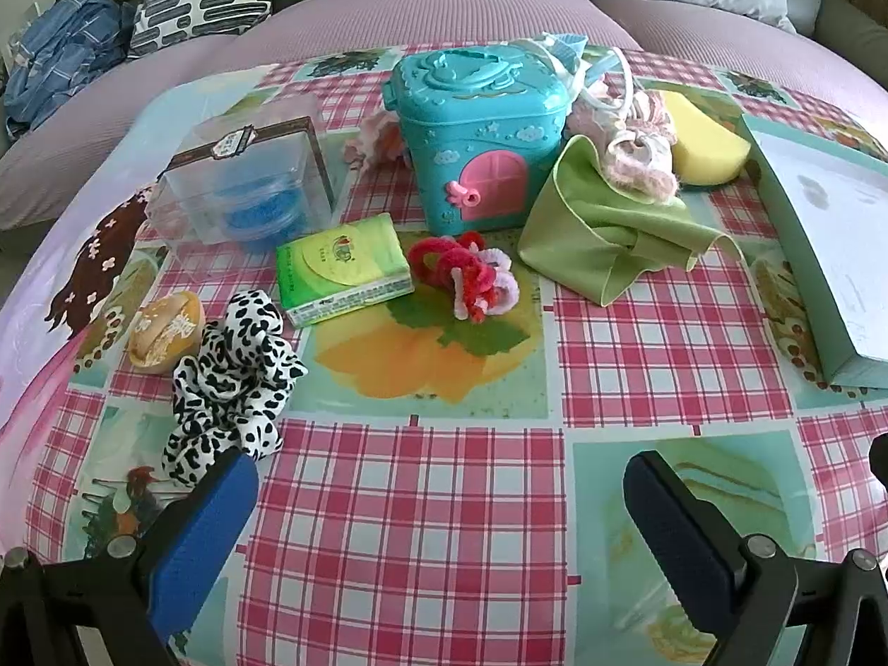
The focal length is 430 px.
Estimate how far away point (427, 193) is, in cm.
21.3
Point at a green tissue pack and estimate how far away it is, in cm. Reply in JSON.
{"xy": [347, 267], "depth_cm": 20.3}
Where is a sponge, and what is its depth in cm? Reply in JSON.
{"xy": [708, 155], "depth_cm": 22.8}
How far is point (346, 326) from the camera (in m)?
0.212
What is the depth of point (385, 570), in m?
0.141
